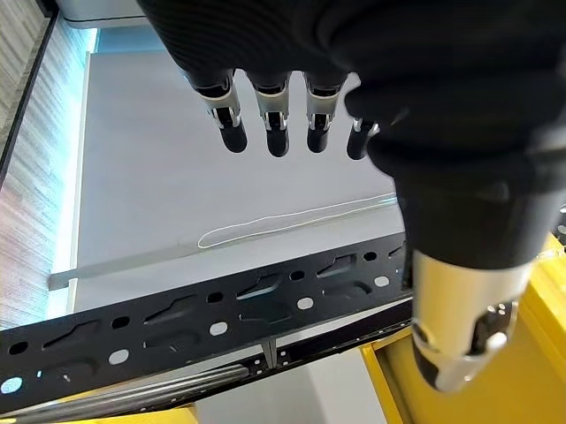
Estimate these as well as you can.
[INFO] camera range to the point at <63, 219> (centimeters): 90.3
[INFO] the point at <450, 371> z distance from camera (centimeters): 8.2
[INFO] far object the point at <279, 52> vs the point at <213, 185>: point at <213, 185>
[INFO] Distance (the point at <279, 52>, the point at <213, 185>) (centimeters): 99.5
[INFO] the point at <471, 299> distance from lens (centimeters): 6.7
